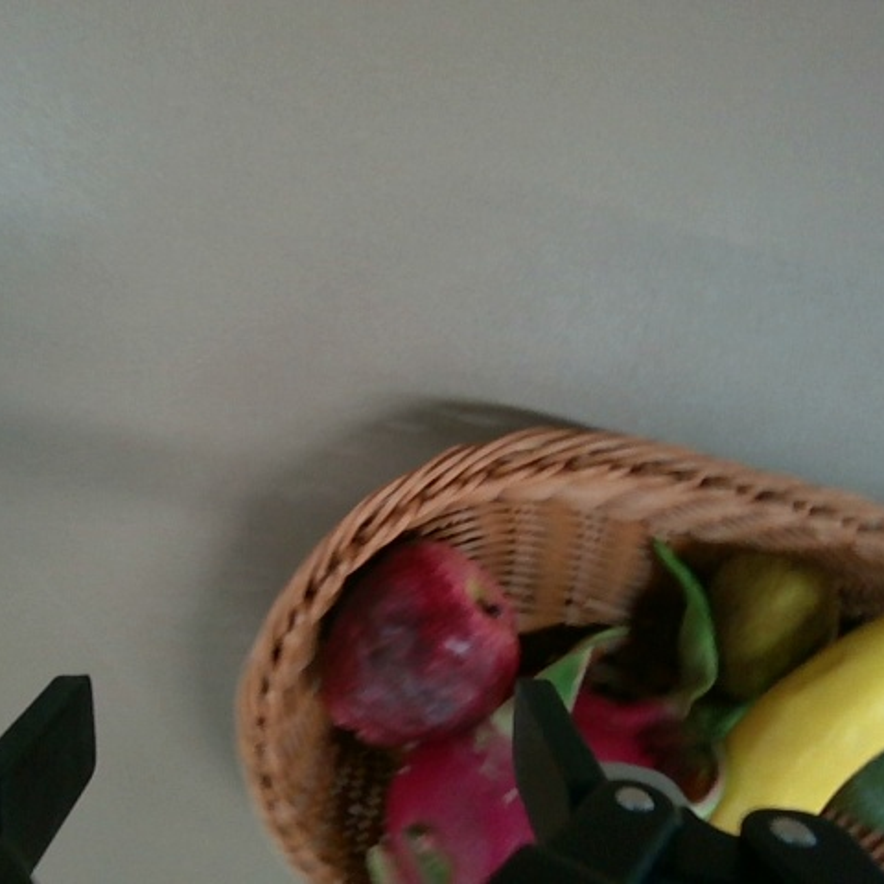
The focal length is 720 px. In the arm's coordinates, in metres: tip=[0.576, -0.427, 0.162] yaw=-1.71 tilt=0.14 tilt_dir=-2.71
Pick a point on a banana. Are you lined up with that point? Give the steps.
Banana: pixel (840, 709)
Going straight down, the gripper lands at: (298, 562)
Offset right in the picture ≈ 0.198 m
Offset up in the picture ≈ -0.058 m
Picture right, in the arm's axes = (cos(yaw), sin(yaw)) = (cos(-1.71), sin(-1.71)) = (-0.139, -0.990)
Picture up, in the arm's axes = (-sin(yaw), cos(yaw)) = (0.990, -0.139)
Move = offset right × picture right + offset up × picture up = 0.198 × (-0.139, -0.990) + (-0.058) × (0.990, -0.139) = (-0.085, -0.188) m
New position = tip + move = (0.576, -0.427) + (-0.085, -0.188) = (0.491, -0.615) m
Length of the move = √((-0.085)² + (-0.188)²) = 0.206 m
Lined up (within 0.02 m)? 0.206 ≥ 0.02, so no
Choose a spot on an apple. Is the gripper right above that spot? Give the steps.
Apple: pixel (418, 643)
Going straight down, the gripper lands at: (298, 562)
Offset right in the picture ≈ 0.042 m
Offset up in the picture ≈ -0.027 m
Picture right, in the arm's axes = (cos(yaw), sin(yaw)) = (cos(-1.71), sin(-1.71)) = (-0.139, -0.990)
Picture up, in the arm's axes = (-sin(yaw), cos(yaw)) = (0.990, -0.139)
Move = offset right × picture right + offset up × picture up = 0.042 × (-0.139, -0.990) + (-0.027) × (0.990, -0.139) = (-0.033, -0.038) m
New position = tip + move = (0.576, -0.427) + (-0.033, -0.038) = (0.543, -0.465) m
Length of the move = √((-0.033)² + (-0.038)²) = 0.050 m
Lined up (within 0.02 m)? 0.050 ≥ 0.02, so no
